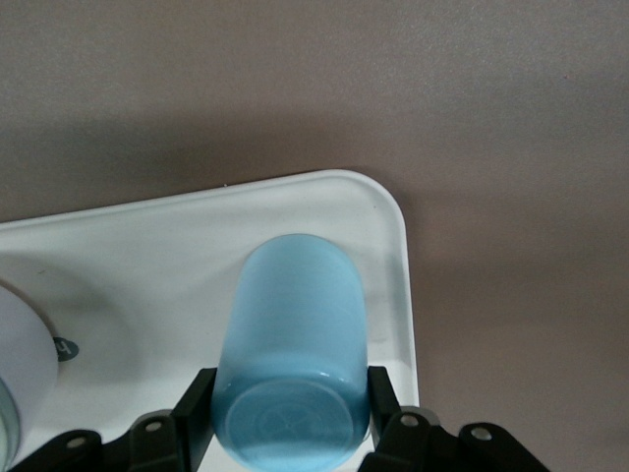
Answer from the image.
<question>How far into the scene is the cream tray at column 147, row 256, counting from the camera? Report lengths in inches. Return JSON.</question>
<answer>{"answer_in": 7.8}</answer>
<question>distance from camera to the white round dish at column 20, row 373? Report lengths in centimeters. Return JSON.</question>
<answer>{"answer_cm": 17.5}</answer>
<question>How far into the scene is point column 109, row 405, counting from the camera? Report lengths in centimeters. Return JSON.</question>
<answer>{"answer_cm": 23.2}</answer>
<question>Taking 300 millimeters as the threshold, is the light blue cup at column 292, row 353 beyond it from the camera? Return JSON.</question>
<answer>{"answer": false}</answer>
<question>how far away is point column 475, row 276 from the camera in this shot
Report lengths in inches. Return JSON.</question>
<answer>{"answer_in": 8.2}</answer>
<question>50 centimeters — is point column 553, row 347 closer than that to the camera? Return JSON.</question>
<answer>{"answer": true}</answer>
